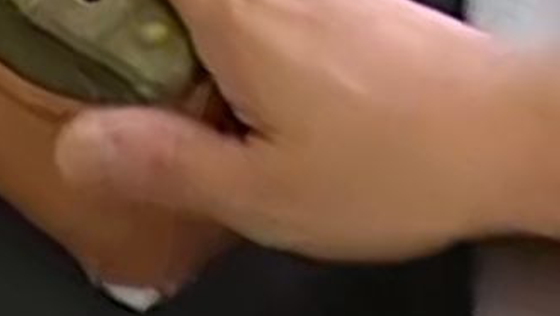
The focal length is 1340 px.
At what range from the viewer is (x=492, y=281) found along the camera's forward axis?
1.135 feet

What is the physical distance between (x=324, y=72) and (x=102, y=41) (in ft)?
0.226

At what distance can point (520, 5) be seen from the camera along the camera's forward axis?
44.4cm

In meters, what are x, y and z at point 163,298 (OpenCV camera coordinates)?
(-0.035, 0.042, 0.402)

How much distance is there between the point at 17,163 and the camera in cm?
40.2

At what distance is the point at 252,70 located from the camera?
348 millimetres

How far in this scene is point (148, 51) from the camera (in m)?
0.368

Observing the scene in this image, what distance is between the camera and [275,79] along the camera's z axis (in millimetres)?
344

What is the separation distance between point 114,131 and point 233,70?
36 mm

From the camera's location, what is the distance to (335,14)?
0.352 m

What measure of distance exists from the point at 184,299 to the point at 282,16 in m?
0.099

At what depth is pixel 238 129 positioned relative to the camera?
0.353 meters

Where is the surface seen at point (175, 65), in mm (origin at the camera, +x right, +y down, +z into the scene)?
(-28, -25, 364)

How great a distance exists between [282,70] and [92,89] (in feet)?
0.210

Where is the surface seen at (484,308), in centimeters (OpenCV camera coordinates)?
(5.2, 3.8, 34.4)

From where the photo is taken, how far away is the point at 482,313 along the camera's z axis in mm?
345

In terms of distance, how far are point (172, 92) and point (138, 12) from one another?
2.7cm
